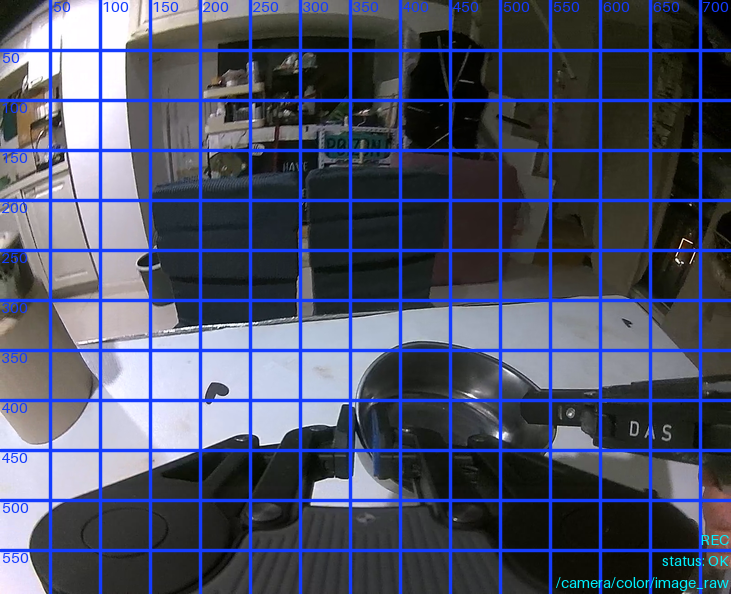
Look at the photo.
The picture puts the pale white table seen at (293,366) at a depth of 38 cm.
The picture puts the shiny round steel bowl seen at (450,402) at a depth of 22 cm.
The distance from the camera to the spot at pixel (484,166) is 158 cm.
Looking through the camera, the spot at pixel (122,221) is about 142 cm away.
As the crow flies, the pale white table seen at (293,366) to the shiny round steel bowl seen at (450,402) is 22 cm.
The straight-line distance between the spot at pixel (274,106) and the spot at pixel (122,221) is 101 cm.
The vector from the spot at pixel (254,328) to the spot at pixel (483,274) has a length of 186 cm.
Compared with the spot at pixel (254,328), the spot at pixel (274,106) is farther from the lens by 101 cm.
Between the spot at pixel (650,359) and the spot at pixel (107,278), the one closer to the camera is the spot at pixel (650,359).
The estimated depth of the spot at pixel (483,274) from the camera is 202 cm.
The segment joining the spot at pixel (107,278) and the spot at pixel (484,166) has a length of 222 cm.
